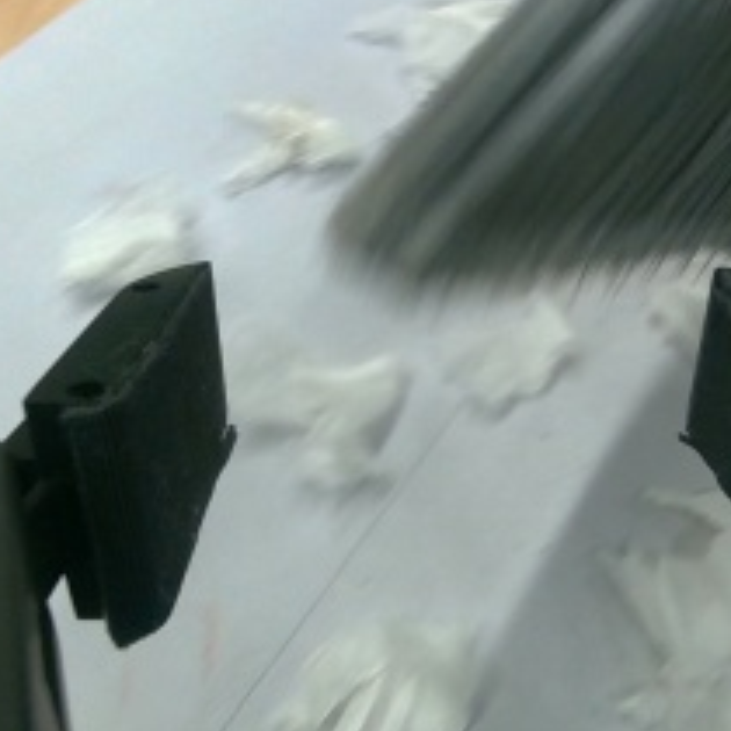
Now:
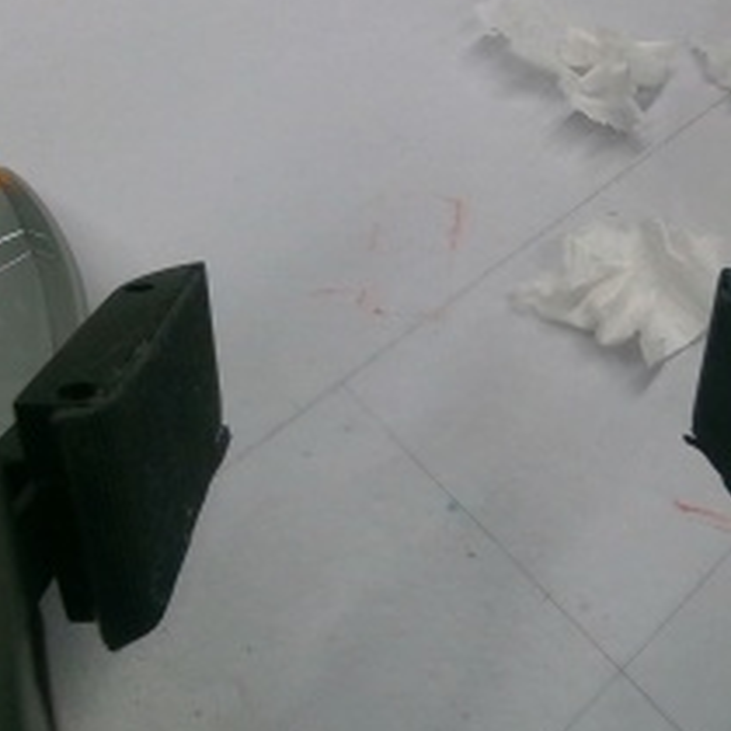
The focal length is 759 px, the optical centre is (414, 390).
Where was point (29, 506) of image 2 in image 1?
on the gripper
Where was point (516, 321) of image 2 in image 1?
out of view
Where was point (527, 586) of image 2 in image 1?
out of view
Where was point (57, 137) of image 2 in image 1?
out of view
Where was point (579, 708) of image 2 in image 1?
out of view
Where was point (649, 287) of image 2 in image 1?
[405, 684]
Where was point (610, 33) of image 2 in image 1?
[340, 354]
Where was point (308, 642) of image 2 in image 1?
out of view
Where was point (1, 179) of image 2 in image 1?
out of view
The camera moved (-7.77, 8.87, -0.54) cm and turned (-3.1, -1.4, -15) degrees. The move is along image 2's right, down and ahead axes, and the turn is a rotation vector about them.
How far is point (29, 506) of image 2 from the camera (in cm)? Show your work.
Same point in image 1: it moves with the camera, so can't triangulate
Depth by eye ≈ 7.6 cm
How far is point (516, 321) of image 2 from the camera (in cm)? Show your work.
Same point in image 1: out of view, so can't triangulate
Depth by eye ≈ 19.9 cm
